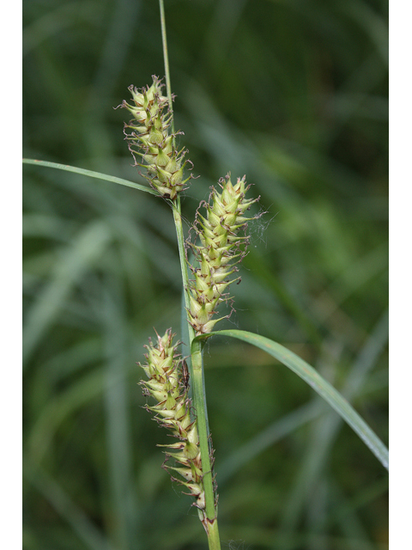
What's the camera's distance to the green stem at (198, 399)? (in mm) Roughly is fine. Reply in plain English.
Answer:
Depth: 108 millimetres.
To pick up the green stem at (198, 399), how wide is it across? (in mm) Roughly is fine. Reply in plain English.
Answer:
2 millimetres wide.
Depth of the narrow grass leaf at (316, 385) from the viewer? (in mm) Roughly is fine. Reply in plain English.
Answer:
The narrow grass leaf at (316, 385) sits about 101 millimetres away.
